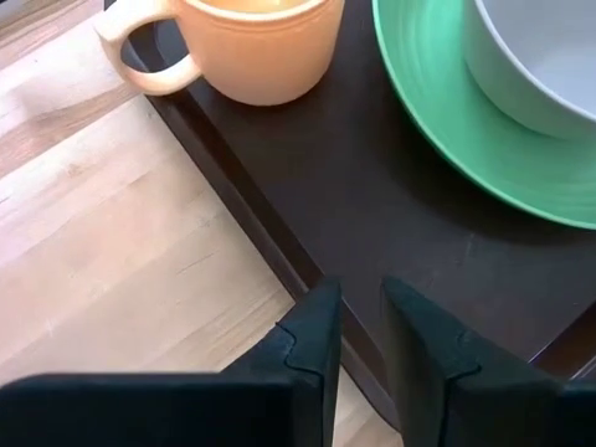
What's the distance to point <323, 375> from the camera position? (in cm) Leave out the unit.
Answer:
6.4
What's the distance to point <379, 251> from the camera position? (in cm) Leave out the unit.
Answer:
23.4
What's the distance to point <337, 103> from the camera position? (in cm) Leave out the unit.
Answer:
25.0
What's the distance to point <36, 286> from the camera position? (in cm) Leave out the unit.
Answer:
23.3
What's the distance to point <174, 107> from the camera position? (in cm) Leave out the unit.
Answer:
22.8
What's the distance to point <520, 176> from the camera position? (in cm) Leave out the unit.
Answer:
23.5
